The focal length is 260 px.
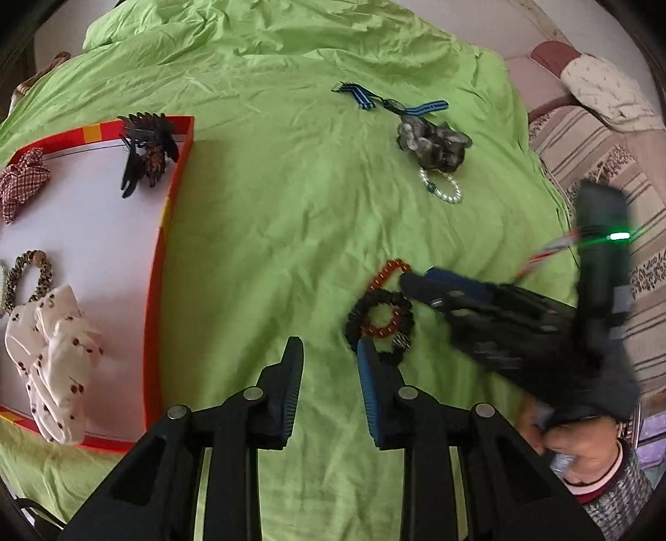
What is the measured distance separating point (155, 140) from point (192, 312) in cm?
13.9

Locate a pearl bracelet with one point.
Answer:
[440,187]

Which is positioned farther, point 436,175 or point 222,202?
point 436,175

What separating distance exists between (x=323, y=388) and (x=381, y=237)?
133 millimetres

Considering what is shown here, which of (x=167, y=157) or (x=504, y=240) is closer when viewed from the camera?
(x=167, y=157)

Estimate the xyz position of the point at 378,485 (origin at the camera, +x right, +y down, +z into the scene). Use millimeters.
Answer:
(31, 134, 122)

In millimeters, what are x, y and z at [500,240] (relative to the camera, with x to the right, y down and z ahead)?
(220, -48, 277)

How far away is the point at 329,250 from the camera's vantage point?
19.2 centimetres

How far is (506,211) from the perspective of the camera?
32.2cm

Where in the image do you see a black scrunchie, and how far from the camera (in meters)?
(380, 297), 0.183 meters

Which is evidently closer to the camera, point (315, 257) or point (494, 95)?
point (315, 257)

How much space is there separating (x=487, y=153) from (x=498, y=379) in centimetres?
41.9

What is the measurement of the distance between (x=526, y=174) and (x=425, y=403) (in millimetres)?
572

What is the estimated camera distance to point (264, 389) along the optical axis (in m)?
0.082

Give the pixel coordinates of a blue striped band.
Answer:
[362, 97]

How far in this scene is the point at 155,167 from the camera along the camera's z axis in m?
0.146

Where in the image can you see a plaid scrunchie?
[21,183]

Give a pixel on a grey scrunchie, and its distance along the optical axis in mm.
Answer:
(433, 141), 257 mm

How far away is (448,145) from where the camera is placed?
270 millimetres

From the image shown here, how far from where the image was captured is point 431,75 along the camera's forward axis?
386 millimetres

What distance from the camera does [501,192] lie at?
1.146 ft

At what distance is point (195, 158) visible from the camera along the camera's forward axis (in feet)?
0.625

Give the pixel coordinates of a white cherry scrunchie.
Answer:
[50, 354]
